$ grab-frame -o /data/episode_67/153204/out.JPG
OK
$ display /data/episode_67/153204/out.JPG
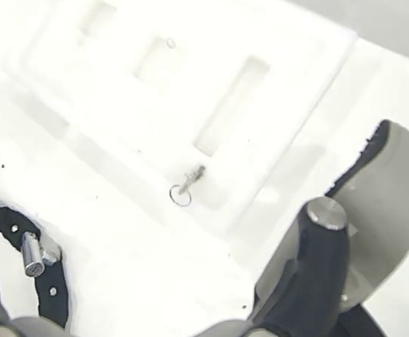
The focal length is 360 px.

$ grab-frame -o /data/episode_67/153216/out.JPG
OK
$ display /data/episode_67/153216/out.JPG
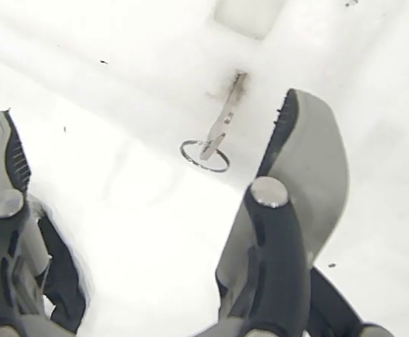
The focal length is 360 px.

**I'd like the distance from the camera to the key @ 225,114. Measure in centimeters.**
15.0 centimeters

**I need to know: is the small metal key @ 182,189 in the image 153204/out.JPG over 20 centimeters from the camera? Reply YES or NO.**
YES

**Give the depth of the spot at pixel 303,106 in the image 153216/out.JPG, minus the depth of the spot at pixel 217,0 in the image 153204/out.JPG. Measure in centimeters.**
-22.3 centimeters

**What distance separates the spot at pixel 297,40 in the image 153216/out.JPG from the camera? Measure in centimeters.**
12.9 centimeters

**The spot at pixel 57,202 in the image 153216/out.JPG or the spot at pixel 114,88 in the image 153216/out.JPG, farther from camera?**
the spot at pixel 57,202 in the image 153216/out.JPG

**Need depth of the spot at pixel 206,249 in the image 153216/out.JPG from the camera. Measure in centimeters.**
23.4 centimeters

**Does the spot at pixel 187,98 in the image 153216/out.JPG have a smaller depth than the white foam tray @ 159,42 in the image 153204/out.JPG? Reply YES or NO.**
YES

